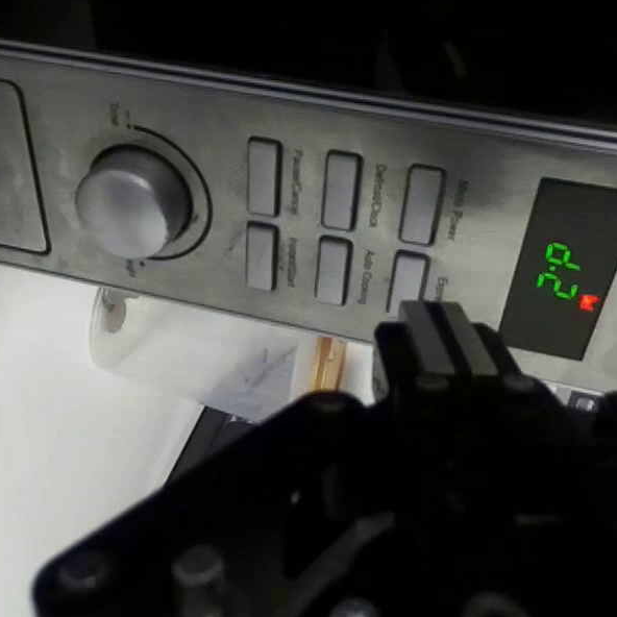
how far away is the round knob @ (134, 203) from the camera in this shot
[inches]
8.5 inches.
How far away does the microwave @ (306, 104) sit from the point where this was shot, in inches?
7.5 inches.
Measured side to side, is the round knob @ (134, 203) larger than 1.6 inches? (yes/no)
No.
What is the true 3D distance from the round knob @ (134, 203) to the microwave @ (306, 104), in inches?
2.3 inches.
